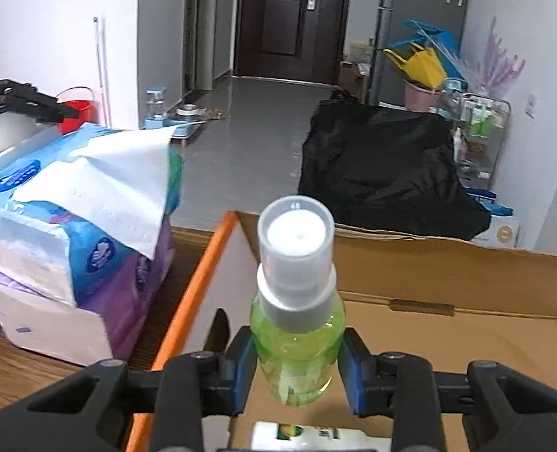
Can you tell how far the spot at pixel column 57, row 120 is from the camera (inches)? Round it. ~12 inches
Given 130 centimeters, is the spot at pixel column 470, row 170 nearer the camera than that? no
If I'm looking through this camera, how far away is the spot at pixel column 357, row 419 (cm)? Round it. ~24 centimeters
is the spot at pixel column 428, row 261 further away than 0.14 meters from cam yes
